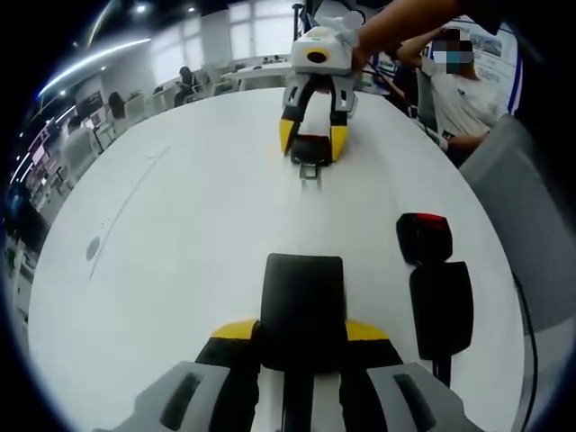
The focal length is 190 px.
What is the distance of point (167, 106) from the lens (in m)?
2.80

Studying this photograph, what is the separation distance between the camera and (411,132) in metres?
0.33

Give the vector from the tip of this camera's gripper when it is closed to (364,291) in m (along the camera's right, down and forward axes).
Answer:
(0.051, -0.012, 0.026)

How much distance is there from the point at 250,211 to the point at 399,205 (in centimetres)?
16.4

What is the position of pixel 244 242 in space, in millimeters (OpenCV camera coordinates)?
(-47, 8, 170)

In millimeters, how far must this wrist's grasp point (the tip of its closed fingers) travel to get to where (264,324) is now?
28

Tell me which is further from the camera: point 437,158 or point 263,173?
point 437,158

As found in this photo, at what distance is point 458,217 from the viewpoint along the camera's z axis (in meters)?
0.18

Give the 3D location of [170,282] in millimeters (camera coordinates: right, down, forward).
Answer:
(-117, 45, 146)

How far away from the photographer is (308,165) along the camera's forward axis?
0.23 metres

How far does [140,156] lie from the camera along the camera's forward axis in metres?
0.31

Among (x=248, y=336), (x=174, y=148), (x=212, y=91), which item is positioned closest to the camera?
(x=248, y=336)

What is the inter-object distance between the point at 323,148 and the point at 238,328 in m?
0.22

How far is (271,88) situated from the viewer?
1.837 feet

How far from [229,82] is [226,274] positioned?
2.82 metres

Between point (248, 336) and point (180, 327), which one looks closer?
point (248, 336)

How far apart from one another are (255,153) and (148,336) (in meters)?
0.26

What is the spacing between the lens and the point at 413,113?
1.13 metres

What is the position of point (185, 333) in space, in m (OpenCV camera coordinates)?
(-0.089, 0.081, 0.120)

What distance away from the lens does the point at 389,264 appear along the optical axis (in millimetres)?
154

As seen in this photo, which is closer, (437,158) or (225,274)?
(225,274)

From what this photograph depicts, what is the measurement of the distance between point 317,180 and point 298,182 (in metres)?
0.02

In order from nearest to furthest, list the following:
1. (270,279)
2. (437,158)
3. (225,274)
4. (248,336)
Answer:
(248,336) → (270,279) → (225,274) → (437,158)

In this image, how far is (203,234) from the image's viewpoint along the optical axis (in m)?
0.18

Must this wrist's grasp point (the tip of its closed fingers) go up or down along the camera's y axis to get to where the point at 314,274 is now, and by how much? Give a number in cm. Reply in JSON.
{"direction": "up", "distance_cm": 3.4}

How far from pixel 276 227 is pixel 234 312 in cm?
8.6

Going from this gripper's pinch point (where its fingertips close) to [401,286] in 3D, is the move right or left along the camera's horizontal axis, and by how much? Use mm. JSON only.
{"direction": "right", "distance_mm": 86}
